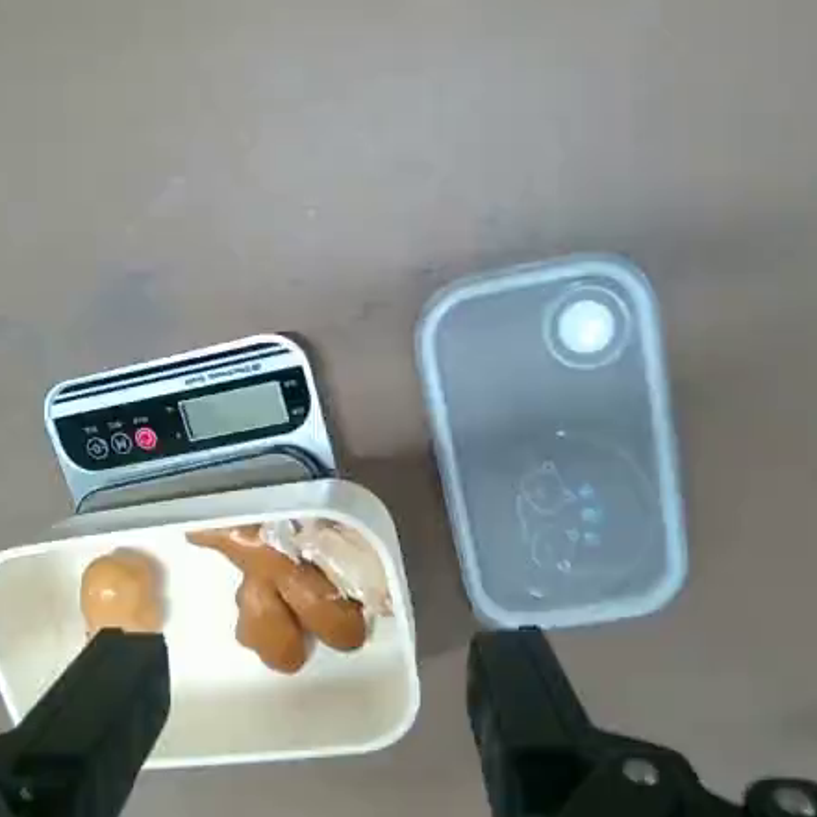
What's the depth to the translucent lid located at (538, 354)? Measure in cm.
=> 35.2cm
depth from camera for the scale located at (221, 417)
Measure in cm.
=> 36.4cm
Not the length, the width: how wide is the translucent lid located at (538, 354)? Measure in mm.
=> 116mm
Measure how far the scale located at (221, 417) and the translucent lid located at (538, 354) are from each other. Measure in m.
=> 0.161m
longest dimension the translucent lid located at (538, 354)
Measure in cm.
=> 19.3cm
